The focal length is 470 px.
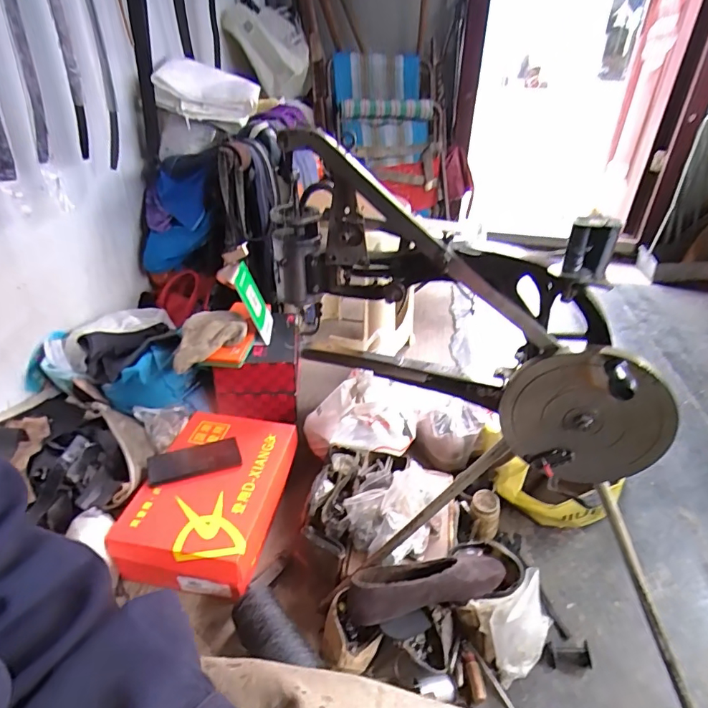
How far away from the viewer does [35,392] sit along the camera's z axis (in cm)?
89.9

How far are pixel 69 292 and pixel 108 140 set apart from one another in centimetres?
31.4

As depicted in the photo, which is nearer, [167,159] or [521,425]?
[521,425]

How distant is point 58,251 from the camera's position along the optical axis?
90.4 centimetres

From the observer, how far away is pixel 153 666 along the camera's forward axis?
0.230m

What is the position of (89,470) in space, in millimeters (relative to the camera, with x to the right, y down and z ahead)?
(-443, 196, 781)

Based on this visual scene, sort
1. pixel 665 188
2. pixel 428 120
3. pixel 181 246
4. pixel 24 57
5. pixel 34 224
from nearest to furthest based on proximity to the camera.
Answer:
pixel 24 57 < pixel 34 224 < pixel 181 246 < pixel 665 188 < pixel 428 120

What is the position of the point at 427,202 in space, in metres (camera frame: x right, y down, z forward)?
(0.280, -0.577, 1.787)

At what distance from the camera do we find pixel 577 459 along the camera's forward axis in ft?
1.672

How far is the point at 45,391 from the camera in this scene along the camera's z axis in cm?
90.6

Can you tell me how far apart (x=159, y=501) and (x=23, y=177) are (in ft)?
1.799

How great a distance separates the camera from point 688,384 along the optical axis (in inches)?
45.66

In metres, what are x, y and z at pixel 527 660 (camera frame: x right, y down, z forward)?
(0.245, 0.435, 0.654)

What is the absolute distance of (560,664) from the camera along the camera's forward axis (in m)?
0.664

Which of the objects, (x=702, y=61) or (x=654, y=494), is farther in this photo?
(x=702, y=61)

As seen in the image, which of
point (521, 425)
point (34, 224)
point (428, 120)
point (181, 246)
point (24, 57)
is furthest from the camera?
point (428, 120)

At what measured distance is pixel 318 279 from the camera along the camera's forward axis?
53.4 centimetres

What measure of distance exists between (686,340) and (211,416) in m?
1.286

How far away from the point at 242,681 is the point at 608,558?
74.0 centimetres

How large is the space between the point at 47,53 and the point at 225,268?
0.495 metres

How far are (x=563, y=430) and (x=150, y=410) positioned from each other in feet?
2.360

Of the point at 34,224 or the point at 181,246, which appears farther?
the point at 181,246

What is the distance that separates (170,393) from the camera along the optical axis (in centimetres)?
88.1
